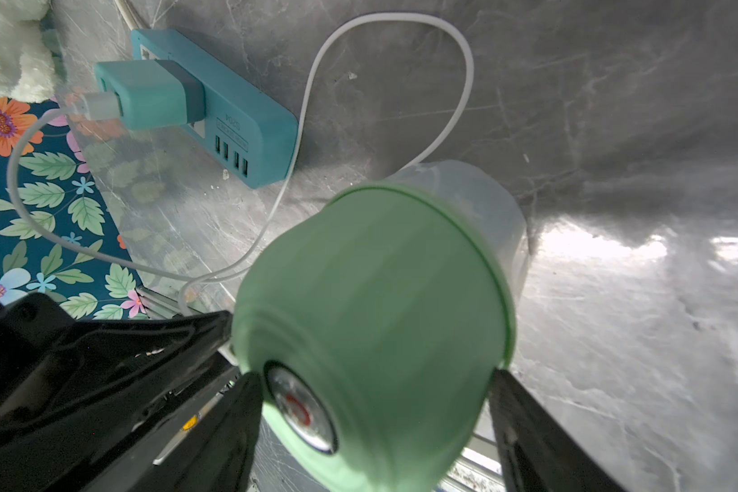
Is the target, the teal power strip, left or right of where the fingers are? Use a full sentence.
Compared with the jaws, the teal power strip is off to the left.
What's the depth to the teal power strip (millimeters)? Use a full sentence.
The camera depth at the teal power strip is 188 mm.
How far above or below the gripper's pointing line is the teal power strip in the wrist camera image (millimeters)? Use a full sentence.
The tool-frame vertical offset from the gripper line to the teal power strip comes out to 48 mm up.
